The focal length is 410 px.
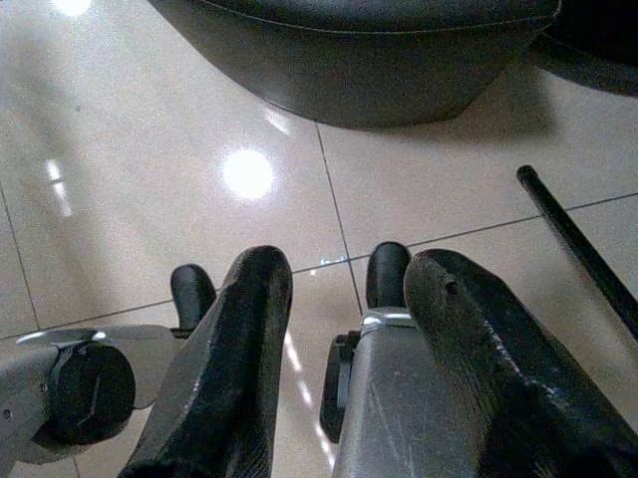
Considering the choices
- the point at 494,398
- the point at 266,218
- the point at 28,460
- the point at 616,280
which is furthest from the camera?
the point at 266,218

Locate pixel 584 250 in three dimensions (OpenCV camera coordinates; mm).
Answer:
(347, 19, 532)

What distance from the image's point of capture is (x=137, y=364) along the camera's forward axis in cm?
37.2

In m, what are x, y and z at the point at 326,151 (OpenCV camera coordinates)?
(0.010, -0.137, 0.661)

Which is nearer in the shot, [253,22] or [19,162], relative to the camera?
[253,22]

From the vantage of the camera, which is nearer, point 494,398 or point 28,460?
point 494,398

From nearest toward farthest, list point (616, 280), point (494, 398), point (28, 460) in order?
point (494, 398) → point (28, 460) → point (616, 280)

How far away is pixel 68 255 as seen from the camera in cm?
70.9

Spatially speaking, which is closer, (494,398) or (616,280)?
(494,398)

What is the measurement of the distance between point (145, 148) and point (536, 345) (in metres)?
0.723

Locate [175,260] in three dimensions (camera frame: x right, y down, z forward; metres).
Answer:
(-0.238, 0.040, 0.672)

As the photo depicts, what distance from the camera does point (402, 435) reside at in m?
0.137

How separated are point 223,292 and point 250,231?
1.977 ft

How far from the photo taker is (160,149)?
2.236 ft

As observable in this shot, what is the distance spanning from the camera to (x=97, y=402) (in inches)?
12.29

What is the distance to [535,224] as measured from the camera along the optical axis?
605 mm

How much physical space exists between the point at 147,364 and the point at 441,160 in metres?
0.487

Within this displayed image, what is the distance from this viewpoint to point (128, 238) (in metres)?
0.687

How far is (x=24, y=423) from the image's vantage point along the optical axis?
0.273m

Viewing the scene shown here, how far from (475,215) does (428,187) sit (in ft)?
0.269

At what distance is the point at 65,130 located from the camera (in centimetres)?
71.2

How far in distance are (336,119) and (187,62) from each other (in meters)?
0.278

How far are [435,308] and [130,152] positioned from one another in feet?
2.340
